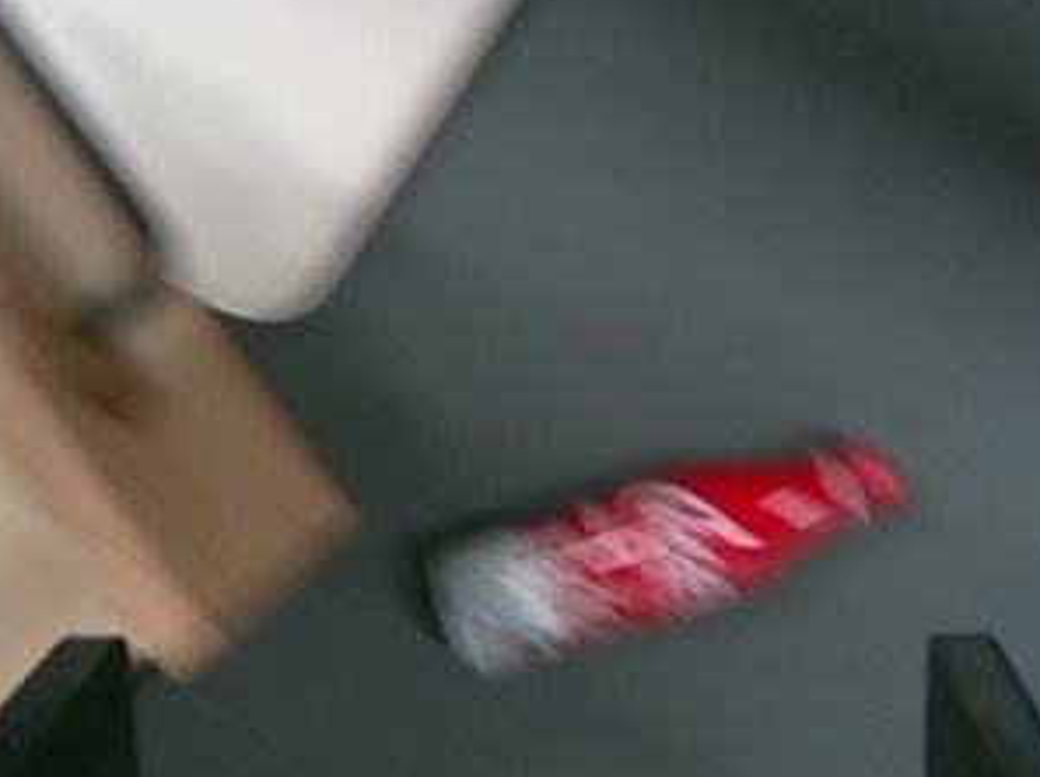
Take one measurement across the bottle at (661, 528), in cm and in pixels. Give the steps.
Real size: about 6.1 cm
Endpoints: (644, 473), (688, 613)
Size in pixels = sqrt((688 - 644)^2 + (613 - 473)^2) = 147 px
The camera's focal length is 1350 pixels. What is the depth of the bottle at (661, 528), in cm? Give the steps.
Depth = focal length * real size / size in pixels = 1350 * 6.1 / 147 = 56.0 cm
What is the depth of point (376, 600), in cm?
59.5
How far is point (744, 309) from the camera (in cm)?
59.1
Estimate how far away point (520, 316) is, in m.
0.593
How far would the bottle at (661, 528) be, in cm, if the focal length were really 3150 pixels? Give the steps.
Depth = focal length * real size / size in pixels = 3150 * 6.1 / 147 = 130.7 cm
